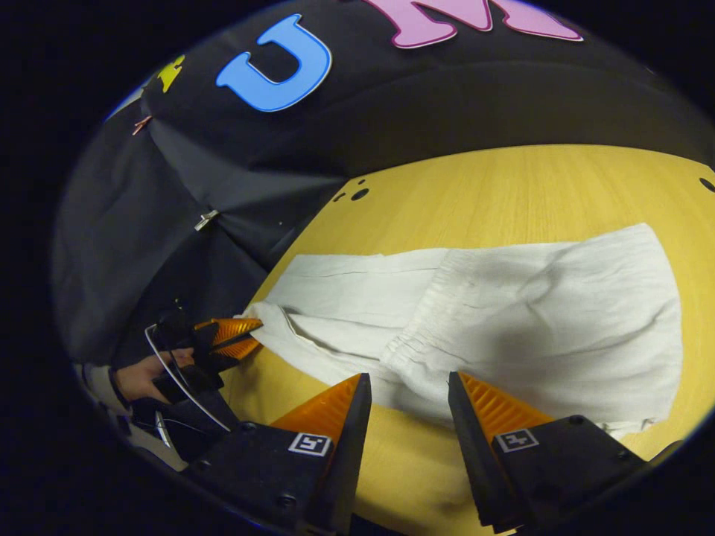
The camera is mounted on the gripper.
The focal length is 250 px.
Find the depth of pixel (500, 432).
Options: 91 mm | 61 mm
61 mm
What distance separates pixel (533, 423) from the camera?
Options: 33 mm | 106 mm | 59 mm
59 mm
What is the direct line distance between pixel (310, 412) and pixel (500, 432)?
Options: 41 mm | 20 mm | 88 mm
88 mm
What distance separates pixel (383, 93) from the camera?
Options: 1774 mm | 410 mm | 853 mm
410 mm
which one is more distant pixel (310, 412) or pixel (235, 324)
Options: pixel (235, 324) | pixel (310, 412)
pixel (235, 324)
Judge whether pixel (267, 144) lies more than 300 mm away from the camera.
Options: No | Yes
Yes
Find the depth of pixel (351, 402).
Options: 209 mm | 401 mm | 109 mm
109 mm
I'm wondering how far pixel (383, 93) is from pixel (533, 423).
Options: 1286 mm | 2583 mm | 640 mm | 319 mm
640 mm
